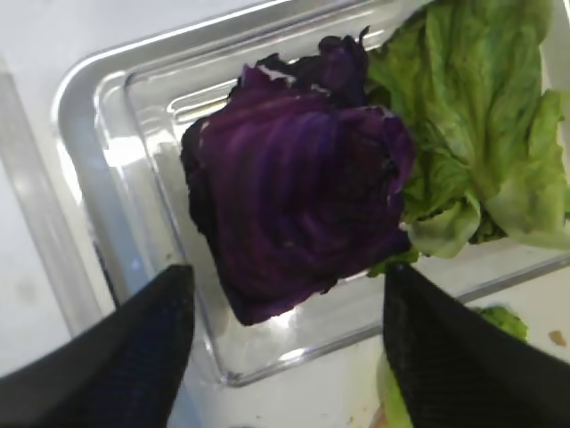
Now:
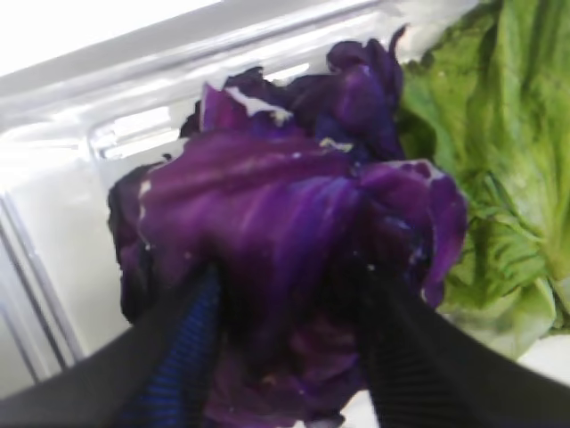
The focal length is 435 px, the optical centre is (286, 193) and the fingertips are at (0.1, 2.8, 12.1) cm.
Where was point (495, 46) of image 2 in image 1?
[425, 37]
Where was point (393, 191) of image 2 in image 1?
[361, 125]
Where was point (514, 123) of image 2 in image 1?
[440, 86]
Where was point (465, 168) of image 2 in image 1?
[415, 121]
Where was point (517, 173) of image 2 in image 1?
[446, 119]
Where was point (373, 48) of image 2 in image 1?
[348, 41]
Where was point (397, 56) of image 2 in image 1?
[364, 46]
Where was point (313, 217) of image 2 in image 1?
[310, 136]
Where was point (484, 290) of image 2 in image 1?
[428, 200]
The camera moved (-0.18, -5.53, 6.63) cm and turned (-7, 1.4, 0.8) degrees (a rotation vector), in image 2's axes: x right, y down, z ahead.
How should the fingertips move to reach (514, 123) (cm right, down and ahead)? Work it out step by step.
Match in image 1: (440, 86)
Lens distortion: small
Without the rotation = (440, 86) rotated by (7, -1.4, -0.8) degrees = (432, 27)
Disparity in y = 27 - 123 = -96 px
Pixels from centre = 27 - 193 = -166 px
Depth = (focal length × move down - pixels from centre × move ahead) / disparity = (435 × (-5.53) - (-166) × 6.63) / (-96) = (-2405.55 - (-1100.58)) / (-96) = -1304.97 / (-96) = 13.6 cm
Right of the camera = (x - centre x) × depth / focal length = (514 - 286) × 13.6 / 435 = 7.1 cm
Down from the camera = (y - centre y) × depth / focal length = (123 - 193) × 13.6 / 435 = -2.2 cm
From the fingertips = (right, down, depth) - fingertips = (7.1, -2.2, 13.6) - (0.1, 2.8, 12.1) = (7.0, -5.0, 1.5) cm
Would closing now pinch that exact spot? no
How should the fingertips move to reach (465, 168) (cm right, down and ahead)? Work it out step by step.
Match in image 1: (415, 121)
Lens distortion: small
Without the rotation = (415, 121) rotated by (7, -1.4, -0.8) degrees = (406, 64)
Disparity in y = 64 - 168 = -104 px
Pixels from centre = 64 - 193 = -129 px
Depth = (focal length × move down - pixels from centre × move ahead) / disparity = (435 × (-5.53) - (-129) × 6.63) / (-104) = (-2405.55 - (-855.27)) / (-104) = -1550.28 / (-104) = 14.9 cm
Right of the camera = (x - centre x) × depth / focal length = (465 - 286) × 14.9 / 435 = 6.1 cm
Down from the camera = (y - centre y) × depth / focal length = (168 - 193) × 14.9 / 435 = -0.9 cm
From the fingertips = (right, down, depth) - fingertips = (6.1, -0.9, 14.9) - (0.1, 2.8, 12.1) = (6.0, -3.7, 2.8) cm
Would closing now pinch that exact spot? no
